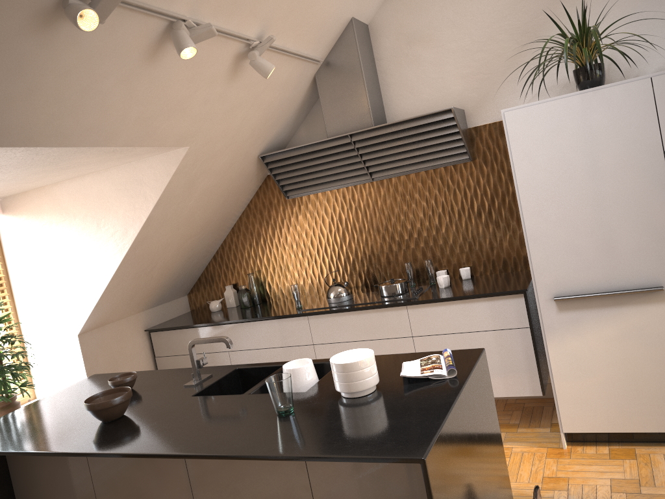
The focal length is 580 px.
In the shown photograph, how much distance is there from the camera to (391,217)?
14.6 feet

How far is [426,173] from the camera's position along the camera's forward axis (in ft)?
14.0

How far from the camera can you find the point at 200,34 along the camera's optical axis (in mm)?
2773

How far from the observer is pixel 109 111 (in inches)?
111

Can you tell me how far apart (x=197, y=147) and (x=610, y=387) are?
111 inches

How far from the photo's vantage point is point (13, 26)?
211 cm

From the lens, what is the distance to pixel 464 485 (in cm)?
195

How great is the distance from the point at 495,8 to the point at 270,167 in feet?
6.52

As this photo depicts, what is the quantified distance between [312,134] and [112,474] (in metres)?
2.85

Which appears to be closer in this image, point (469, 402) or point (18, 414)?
point (469, 402)

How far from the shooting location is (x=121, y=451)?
7.15 feet

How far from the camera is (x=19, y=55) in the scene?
221 centimetres

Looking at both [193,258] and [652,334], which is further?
[193,258]

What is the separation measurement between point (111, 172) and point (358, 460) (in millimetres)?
2872

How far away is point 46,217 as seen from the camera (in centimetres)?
421

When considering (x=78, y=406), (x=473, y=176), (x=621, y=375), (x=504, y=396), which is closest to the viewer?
(x=78, y=406)

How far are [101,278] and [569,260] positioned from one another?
10.1ft

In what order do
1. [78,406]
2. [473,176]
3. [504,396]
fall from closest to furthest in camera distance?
[78,406] < [504,396] < [473,176]

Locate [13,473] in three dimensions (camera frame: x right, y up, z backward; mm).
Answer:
(-1662, -1292, -2996)

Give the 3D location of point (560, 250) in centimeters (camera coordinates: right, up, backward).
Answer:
(128, -14, -322)

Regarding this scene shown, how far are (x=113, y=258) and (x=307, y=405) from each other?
7.47 feet

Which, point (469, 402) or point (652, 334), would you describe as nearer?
point (469, 402)

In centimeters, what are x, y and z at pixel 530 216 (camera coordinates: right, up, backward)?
(112, 5, -327)
